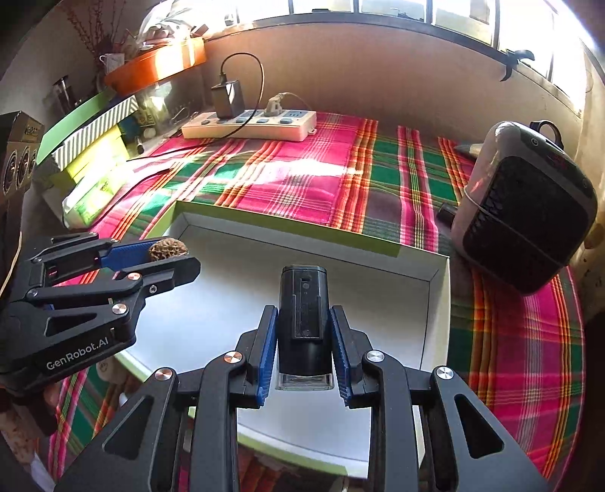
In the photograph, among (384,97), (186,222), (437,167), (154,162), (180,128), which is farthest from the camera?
(180,128)

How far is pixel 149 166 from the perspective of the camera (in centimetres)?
32.9

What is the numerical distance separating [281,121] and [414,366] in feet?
1.120

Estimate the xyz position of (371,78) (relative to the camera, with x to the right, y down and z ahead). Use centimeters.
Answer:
(14.1, -34.8, 34.9)

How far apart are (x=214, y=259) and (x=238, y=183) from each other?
109mm

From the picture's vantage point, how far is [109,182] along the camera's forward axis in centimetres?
26.9

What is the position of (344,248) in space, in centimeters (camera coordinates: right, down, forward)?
(3.3, -0.4, 17.2)

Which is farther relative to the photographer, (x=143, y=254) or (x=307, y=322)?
(x=143, y=254)

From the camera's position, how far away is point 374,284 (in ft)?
0.562

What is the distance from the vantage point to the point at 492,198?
120 mm

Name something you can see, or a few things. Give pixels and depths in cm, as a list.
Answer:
- walnut (168, 249): 13.3 cm
- box floor (392, 309): 15.8 cm

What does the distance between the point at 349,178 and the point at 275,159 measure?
0.328 ft

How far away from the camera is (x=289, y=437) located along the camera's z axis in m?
0.112

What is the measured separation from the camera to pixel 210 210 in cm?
19.2

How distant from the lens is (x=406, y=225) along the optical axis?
20.7 centimetres

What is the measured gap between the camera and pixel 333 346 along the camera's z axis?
0.315 ft

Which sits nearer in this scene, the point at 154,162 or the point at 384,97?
the point at 154,162

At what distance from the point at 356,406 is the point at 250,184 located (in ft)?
0.803
